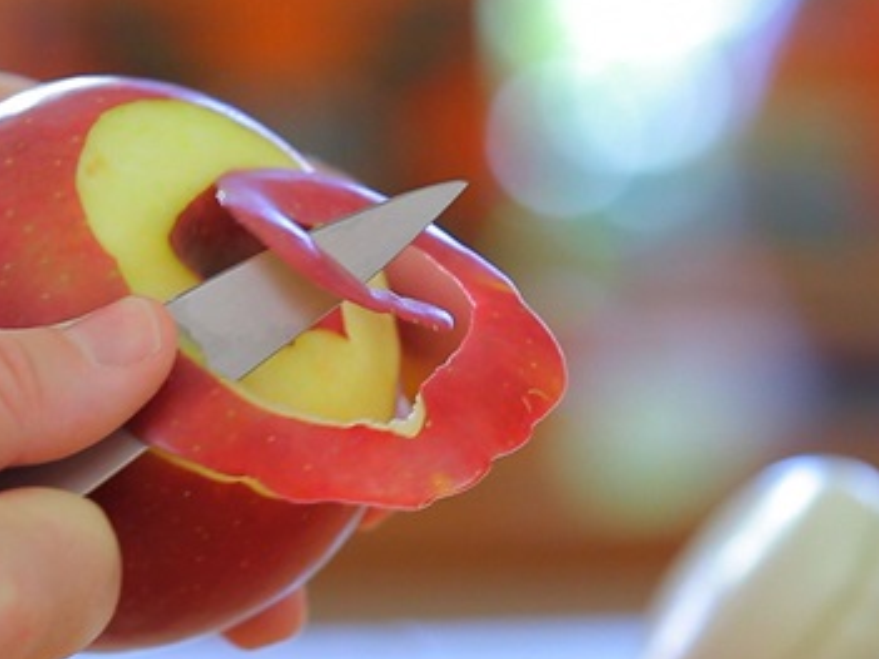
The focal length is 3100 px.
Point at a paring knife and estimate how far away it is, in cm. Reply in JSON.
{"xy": [254, 316], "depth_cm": 40.0}
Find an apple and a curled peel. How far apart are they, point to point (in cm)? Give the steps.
Apple: pixel (214, 434), depth ≈ 39.0 cm
Curled peel: pixel (439, 369), depth ≈ 40.1 cm
Offset across the image ≈ 3.0 cm
Depth offset = 40.1 - 39.0 = 1.1 cm
Total distance = sqrt(offset across the image^2 + depth offset^2) = sqrt(3.0^2 + 1.1^2) = 3.2 cm
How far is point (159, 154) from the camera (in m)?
0.430
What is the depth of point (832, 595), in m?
0.511
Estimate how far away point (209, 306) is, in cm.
40.1
